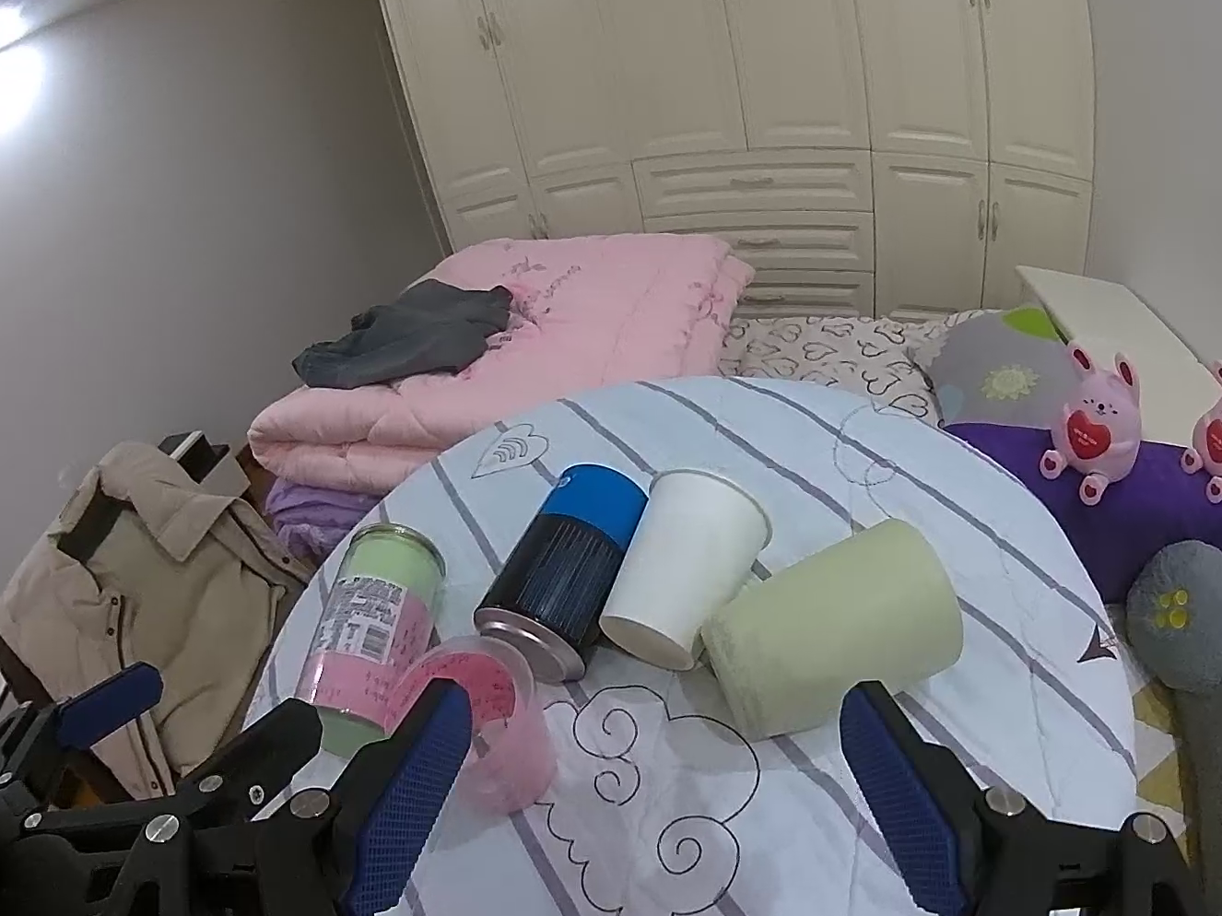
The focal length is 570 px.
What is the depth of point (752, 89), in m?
1.310
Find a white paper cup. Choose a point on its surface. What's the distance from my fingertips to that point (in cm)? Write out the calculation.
Where the fingertips would meet: at (657, 697), depth ~ 12.9 cm
White paper cup: at (701, 534), depth ~ 27.7 cm
Ahead = object depth - fingertip depth = 27.7 - 12.9 = 14.8 cm
Right of the fingertips ~ 2.3 cm
Down from the fingertips ~ -3.9 cm
Straight-line distance = sqrt(ahead**2 + right**2 + down**2) = sqrt(14.8**2 + 2.3**2 + (-3.9)**2) = 15.5 cm
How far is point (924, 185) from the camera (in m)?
1.379
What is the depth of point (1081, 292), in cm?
106.3
